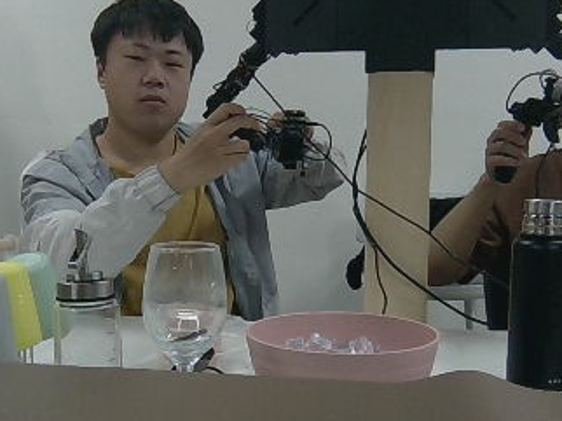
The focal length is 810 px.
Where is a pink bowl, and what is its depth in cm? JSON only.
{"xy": [381, 329], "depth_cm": 89.5}
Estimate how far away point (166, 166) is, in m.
1.26
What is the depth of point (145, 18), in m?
1.36
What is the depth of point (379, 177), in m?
1.20
